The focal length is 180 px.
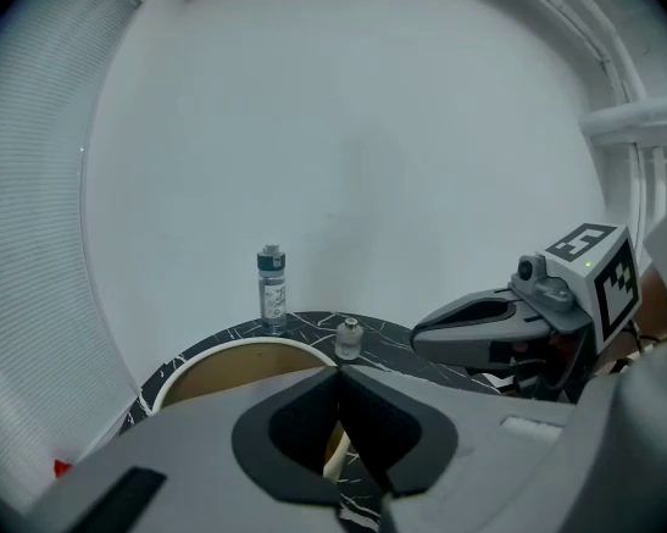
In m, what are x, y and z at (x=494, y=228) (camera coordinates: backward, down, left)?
(-0.649, -0.174, -0.711)

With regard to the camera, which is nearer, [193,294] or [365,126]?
[365,126]

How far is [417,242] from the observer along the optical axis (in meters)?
0.683

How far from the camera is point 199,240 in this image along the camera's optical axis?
0.706m

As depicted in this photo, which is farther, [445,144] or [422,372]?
[445,144]

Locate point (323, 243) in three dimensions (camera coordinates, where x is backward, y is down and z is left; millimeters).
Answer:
(-698, -89, 37)

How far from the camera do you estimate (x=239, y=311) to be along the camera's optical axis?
777 millimetres

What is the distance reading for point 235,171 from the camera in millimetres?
639

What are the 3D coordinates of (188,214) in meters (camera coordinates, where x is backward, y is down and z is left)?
(-0.678, -0.232, 0.634)

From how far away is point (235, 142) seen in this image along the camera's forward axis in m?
0.610

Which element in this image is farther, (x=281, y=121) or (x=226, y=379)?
(x=281, y=121)

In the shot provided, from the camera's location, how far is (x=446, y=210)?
0.648m

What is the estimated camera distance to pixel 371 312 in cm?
75.5

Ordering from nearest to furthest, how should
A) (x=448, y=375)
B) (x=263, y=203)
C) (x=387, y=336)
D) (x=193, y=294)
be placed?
(x=448, y=375) < (x=387, y=336) < (x=263, y=203) < (x=193, y=294)

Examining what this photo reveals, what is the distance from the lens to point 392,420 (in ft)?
0.191

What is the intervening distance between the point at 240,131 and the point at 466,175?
924 millimetres

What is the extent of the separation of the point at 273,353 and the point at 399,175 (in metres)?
0.695

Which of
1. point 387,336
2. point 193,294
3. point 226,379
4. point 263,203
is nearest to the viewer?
point 226,379

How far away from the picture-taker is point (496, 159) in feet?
1.892

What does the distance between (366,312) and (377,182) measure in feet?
1.721

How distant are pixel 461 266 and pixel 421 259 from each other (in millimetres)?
200

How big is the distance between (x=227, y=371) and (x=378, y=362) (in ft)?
1.175

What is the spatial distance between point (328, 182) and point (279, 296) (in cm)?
44.8
